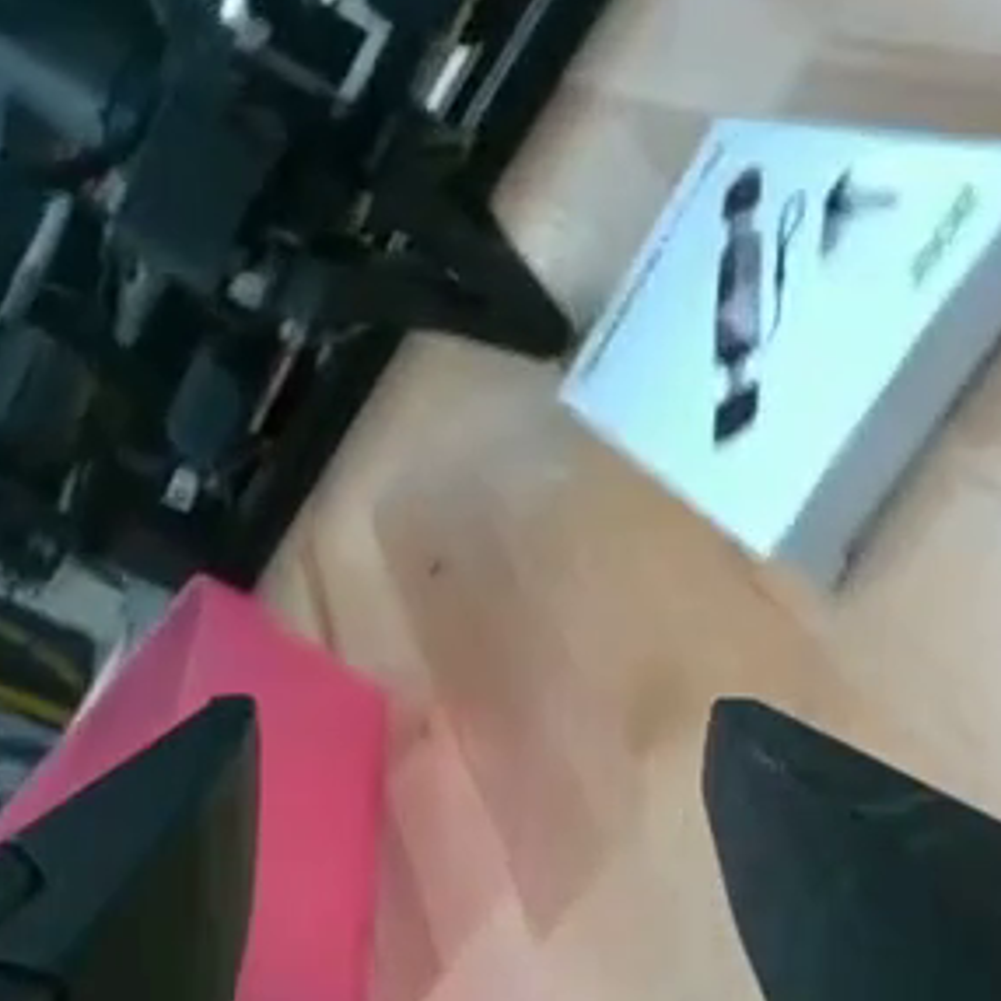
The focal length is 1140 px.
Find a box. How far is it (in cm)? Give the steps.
Location: (852, 246)
Edges: (679, 494), (926, 137)
Size in pixels = √((926 - 679)² + (494 - 137)²) = 434 px
Real size ≈ 8.3 cm
Distance from the camera = focal length × real size / size in pixels = 1140 × 8.3 / 434 = 21.8 cm
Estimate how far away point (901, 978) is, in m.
0.074
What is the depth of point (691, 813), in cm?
22.1
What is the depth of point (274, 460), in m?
0.516
